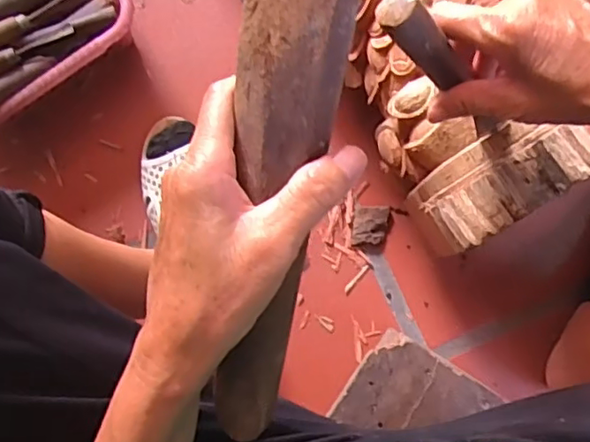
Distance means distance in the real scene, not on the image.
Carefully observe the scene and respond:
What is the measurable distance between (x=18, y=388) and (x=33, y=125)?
429 mm

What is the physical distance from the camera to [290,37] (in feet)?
0.789

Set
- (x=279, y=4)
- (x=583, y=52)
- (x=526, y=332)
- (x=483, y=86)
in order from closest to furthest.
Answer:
(x=279, y=4), (x=583, y=52), (x=483, y=86), (x=526, y=332)

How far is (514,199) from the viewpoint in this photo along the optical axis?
0.423 metres

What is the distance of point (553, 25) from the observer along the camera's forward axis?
0.978ft

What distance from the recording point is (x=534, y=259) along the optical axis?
0.627 metres

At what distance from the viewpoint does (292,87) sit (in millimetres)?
246

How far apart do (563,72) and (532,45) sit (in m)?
0.021

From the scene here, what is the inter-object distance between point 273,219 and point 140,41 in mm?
508

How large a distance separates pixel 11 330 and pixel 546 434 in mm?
312

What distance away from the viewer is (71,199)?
675 millimetres

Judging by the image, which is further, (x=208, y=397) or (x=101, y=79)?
(x=101, y=79)

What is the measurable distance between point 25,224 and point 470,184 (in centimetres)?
30.0

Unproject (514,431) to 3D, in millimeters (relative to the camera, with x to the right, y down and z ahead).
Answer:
(142, 136, 376)

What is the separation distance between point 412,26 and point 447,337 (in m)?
0.414

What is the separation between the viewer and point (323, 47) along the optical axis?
0.242m

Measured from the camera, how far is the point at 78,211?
0.669 metres

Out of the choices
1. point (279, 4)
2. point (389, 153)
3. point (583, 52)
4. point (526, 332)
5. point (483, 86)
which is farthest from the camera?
point (526, 332)

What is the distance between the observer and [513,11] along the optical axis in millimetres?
305

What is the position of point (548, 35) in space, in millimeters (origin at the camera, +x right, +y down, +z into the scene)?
(129, -95, 298)

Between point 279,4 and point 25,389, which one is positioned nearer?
point 279,4

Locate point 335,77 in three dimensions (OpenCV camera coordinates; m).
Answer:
(0.017, -0.062, 0.252)

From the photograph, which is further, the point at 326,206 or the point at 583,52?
the point at 583,52
